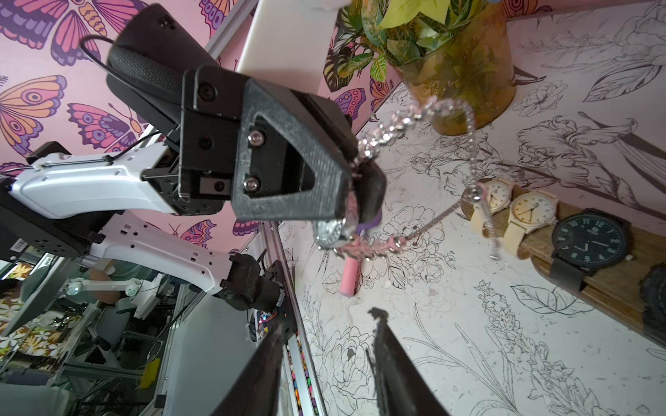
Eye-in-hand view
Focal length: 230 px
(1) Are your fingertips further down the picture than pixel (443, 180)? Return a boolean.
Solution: True
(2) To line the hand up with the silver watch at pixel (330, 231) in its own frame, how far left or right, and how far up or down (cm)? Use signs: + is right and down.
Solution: (0.1, -4.3)
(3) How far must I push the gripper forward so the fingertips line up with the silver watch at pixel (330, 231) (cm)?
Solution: 0.8
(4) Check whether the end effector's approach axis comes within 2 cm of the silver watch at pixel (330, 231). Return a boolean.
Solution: False
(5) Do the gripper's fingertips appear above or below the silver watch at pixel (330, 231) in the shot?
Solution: Below
